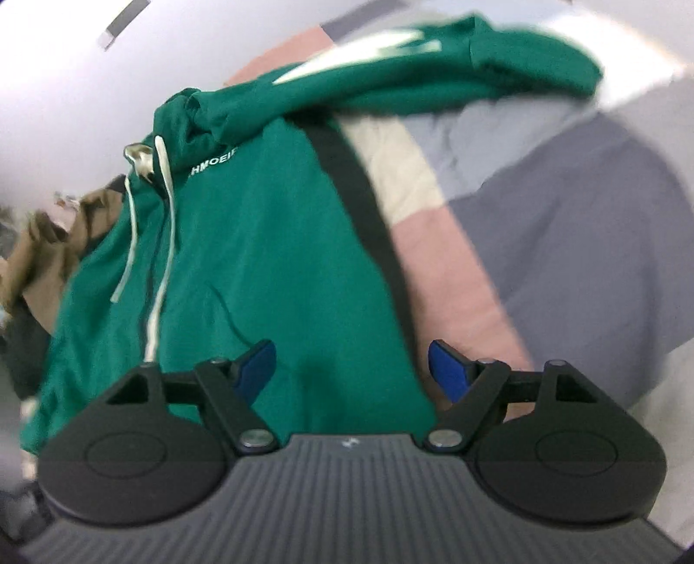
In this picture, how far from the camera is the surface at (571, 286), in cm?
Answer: 14.4
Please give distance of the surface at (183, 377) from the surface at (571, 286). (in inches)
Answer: 7.1
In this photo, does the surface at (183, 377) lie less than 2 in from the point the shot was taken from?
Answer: No
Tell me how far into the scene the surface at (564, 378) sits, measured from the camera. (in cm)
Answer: 7.6
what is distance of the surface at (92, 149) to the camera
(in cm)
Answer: 94.5
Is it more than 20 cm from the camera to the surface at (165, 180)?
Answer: Yes
